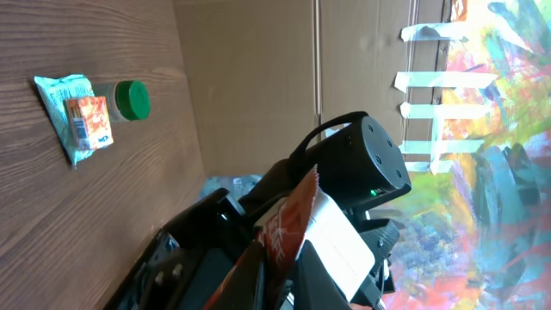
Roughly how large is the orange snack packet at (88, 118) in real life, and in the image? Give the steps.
True span ≈ 7.4 cm
Opposite edges: (84, 97), (94, 149)
Span in the image = √((94 - 84)² + (149 - 97)²) = 53 px
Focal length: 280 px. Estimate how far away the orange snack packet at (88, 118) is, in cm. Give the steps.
Depth = focal length × true span / span in the image = 280 × 7.4 / 53 = 39.1 cm
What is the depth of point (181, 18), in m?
0.870
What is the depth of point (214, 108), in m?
0.964
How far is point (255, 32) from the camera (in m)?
0.883
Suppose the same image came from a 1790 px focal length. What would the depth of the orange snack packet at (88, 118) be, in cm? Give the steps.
Depth = focal length × true span / span in the image = 1790 × 7.4 / 53 = 249.9 cm
